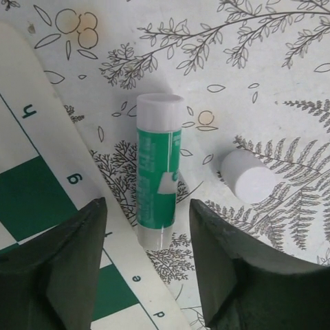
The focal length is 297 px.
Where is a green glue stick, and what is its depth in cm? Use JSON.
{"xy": [160, 166], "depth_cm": 12.7}
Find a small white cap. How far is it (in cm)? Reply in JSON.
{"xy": [248, 175], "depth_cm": 13.2}
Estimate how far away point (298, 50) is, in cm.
13.1
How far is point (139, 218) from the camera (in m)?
0.15
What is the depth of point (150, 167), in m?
0.13
